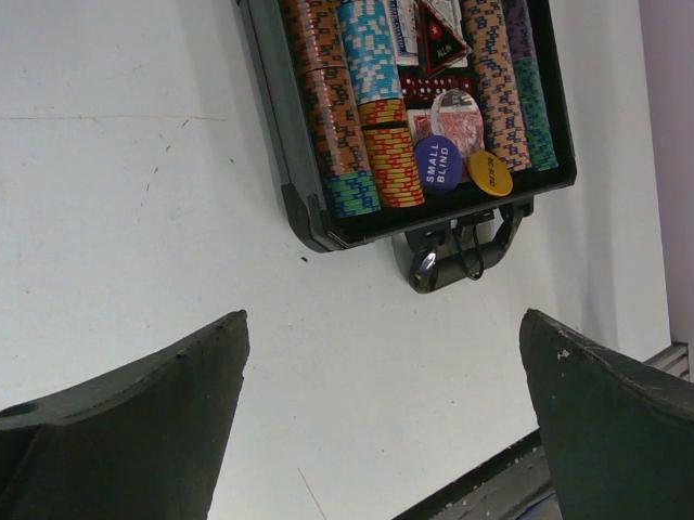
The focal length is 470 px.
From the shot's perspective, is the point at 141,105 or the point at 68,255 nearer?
the point at 68,255

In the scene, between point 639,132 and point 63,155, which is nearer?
point 63,155

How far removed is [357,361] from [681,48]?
0.757 meters

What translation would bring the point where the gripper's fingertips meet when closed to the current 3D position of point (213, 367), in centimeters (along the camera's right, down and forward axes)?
(-4.5, 0.8, -2.7)

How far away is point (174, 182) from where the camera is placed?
0.285 meters

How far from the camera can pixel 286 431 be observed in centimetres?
32.0

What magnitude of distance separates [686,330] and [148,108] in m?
0.872

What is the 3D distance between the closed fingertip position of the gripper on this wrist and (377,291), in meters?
0.223

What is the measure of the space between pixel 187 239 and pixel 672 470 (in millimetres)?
269

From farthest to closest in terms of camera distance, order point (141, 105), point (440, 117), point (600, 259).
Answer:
point (600, 259) > point (440, 117) > point (141, 105)

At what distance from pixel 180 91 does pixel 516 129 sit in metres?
0.284

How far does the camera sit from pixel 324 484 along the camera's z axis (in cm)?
33.6

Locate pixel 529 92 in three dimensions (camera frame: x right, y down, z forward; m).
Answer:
(0.177, -0.162, 0.436)

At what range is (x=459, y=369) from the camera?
42.3 cm

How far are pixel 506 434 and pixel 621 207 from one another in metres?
0.386

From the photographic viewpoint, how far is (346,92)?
30.4cm

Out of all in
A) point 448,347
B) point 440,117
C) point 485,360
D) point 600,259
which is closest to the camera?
point 440,117

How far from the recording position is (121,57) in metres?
0.272

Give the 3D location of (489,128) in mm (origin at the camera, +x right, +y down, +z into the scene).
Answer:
(132, -121, 419)

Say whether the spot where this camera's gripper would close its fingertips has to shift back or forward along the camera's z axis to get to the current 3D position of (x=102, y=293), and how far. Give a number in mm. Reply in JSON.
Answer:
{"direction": "forward", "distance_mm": 113}

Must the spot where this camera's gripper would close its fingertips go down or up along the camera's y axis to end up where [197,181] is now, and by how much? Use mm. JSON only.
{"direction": "up", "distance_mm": 67}

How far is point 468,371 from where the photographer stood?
42.9 centimetres

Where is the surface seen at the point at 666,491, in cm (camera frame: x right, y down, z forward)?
(4.9, 3.5, 6.7)

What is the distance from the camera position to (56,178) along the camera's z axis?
252 millimetres

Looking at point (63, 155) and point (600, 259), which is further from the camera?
point (600, 259)

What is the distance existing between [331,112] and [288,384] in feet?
0.600

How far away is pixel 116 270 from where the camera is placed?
10.47 inches
